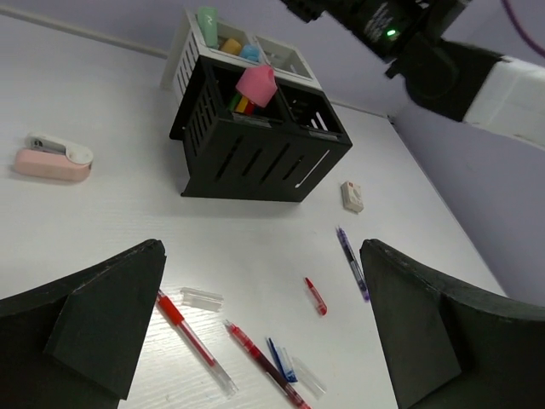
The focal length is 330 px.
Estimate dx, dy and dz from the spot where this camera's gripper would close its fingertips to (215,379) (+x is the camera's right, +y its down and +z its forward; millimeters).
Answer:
(-48, 140, 154)

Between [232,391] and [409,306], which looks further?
[232,391]

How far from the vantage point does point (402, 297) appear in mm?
104

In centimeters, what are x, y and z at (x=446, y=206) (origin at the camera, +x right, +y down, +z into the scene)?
(39.6, -0.6, 76.5)

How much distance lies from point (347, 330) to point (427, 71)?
300mm

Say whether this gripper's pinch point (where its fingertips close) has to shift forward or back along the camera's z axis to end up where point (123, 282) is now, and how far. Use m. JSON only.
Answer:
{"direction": "back", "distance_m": 0.038}

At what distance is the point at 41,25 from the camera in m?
0.479

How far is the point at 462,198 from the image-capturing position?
79.3 centimetres

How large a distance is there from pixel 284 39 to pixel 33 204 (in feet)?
1.754

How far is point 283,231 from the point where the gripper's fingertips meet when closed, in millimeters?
310

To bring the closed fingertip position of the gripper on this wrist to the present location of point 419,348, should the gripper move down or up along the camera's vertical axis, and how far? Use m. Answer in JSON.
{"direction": "down", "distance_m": 0.023}

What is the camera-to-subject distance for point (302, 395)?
33.5 cm

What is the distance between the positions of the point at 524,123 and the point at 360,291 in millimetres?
281

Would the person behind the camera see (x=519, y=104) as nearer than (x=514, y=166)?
Yes

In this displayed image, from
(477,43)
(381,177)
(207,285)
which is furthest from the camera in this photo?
(477,43)

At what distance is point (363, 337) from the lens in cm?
41.7

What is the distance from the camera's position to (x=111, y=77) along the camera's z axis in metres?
0.474

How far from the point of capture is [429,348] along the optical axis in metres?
0.086

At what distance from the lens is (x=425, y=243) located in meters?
0.622

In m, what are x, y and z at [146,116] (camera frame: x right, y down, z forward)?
(-0.179, -0.129, 0.460)

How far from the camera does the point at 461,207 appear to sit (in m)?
0.793

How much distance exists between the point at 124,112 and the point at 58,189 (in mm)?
156

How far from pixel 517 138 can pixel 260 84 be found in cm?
25.1

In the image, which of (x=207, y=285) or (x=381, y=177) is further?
(x=381, y=177)

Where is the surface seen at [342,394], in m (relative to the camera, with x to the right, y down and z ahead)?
(0.073, 0.200, 0.357)

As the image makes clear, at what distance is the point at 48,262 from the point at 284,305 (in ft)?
0.792

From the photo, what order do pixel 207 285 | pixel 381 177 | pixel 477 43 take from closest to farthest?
pixel 207 285
pixel 381 177
pixel 477 43
